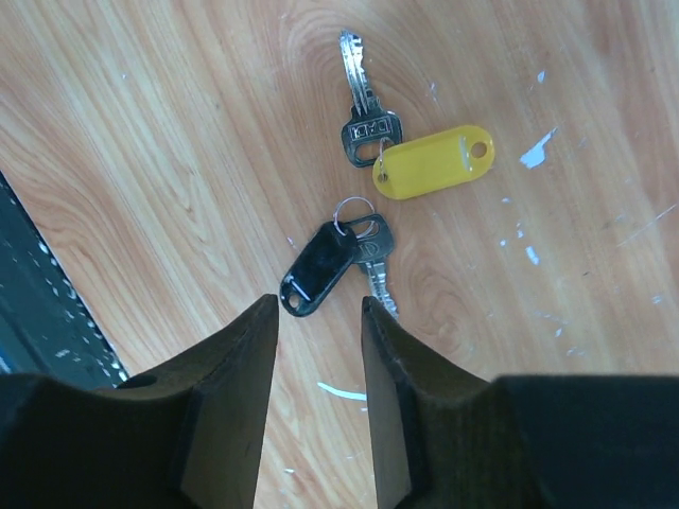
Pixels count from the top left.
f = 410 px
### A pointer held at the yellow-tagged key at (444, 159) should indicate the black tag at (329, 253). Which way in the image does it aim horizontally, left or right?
left

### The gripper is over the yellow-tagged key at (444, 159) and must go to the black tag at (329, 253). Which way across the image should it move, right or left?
left

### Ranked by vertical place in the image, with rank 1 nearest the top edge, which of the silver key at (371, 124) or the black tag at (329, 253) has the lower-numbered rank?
the silver key

